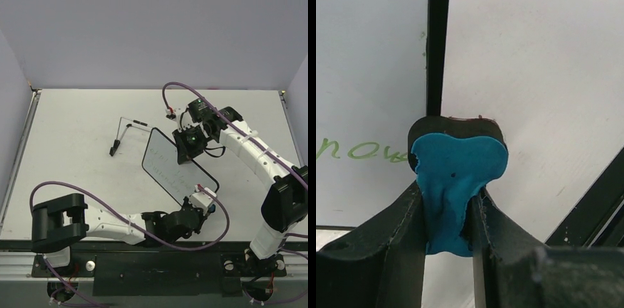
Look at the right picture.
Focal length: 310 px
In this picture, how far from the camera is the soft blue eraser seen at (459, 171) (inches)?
5
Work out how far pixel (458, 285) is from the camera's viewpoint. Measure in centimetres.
22
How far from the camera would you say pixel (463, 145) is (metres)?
0.11
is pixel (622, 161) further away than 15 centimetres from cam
yep
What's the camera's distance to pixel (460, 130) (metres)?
0.11
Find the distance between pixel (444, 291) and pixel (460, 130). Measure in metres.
0.15
